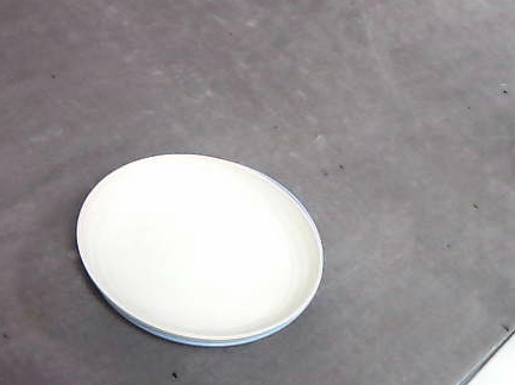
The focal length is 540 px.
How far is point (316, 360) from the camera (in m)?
0.461
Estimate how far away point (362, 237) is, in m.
0.552
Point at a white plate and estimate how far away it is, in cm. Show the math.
Location: (199, 247)
Opposite edges: (79, 250), (321, 250)
Apparent size = 321 − 79 = 242 px
Actual size ≈ 20.6 cm
Distance from the camera = focal length × actual size / apparent size = 540 × 20.6 / 242 = 46.0 cm
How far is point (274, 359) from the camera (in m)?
0.450
